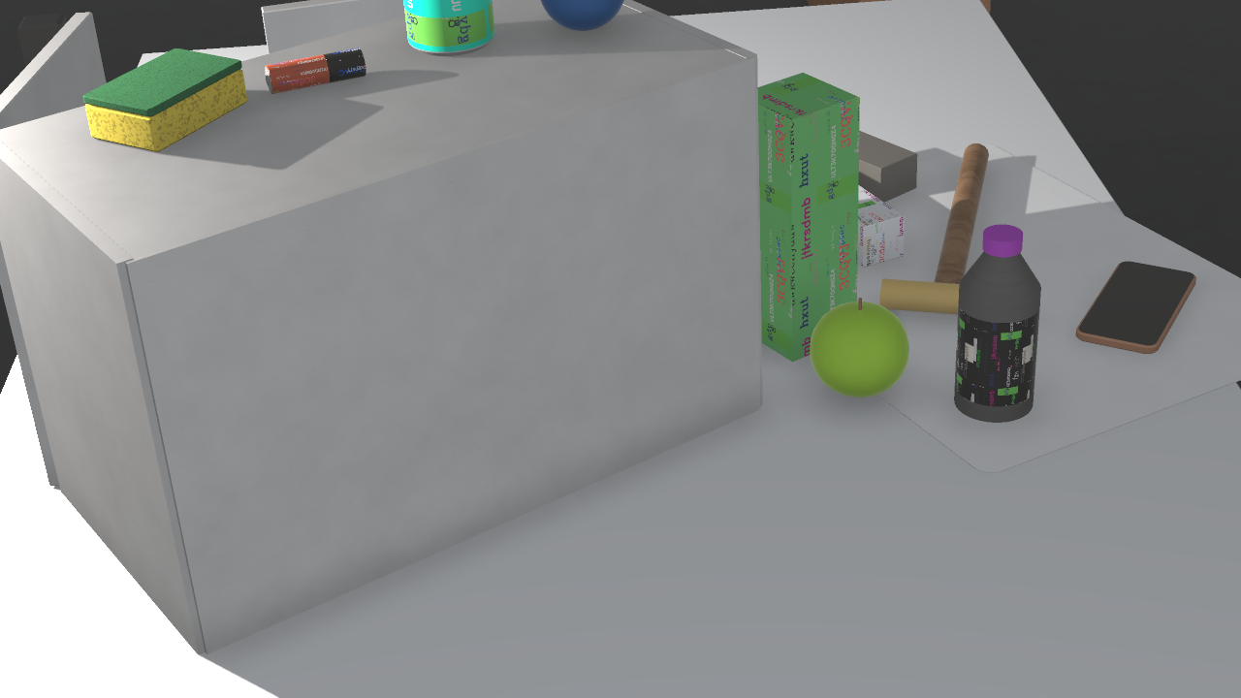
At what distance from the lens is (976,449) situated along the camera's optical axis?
1468mm

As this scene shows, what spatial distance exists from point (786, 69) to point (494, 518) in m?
0.915

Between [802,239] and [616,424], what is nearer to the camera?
[616,424]

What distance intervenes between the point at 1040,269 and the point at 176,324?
847 millimetres

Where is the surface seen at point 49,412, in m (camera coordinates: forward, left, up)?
(1.423, 0.429, -0.048)

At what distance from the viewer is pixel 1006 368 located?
147.4 centimetres

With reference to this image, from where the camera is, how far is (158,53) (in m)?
2.301

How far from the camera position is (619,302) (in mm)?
1398

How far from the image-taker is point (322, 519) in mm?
1313

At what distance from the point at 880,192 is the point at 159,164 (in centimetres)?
79.8

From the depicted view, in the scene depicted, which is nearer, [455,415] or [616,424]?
[455,415]

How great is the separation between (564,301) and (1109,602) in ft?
1.427

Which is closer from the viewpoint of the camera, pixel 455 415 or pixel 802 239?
pixel 455 415

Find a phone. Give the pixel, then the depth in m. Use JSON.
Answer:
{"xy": [1136, 307], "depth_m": 1.628}

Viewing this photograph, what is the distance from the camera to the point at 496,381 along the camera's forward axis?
1.358 meters

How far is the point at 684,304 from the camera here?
4.717 ft

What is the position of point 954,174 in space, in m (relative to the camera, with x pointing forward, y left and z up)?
(1.894, -0.334, 0.175)

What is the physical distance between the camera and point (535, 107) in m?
1.324

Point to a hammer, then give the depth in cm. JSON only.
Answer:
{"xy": [951, 249], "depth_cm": 170.1}
